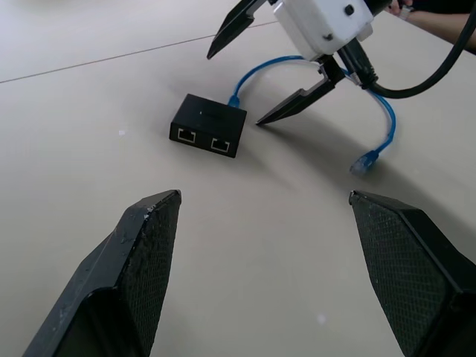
Input: 2 centimetres of clearance, enough for the small black box located at (205, 124)? True or false?
Output: false
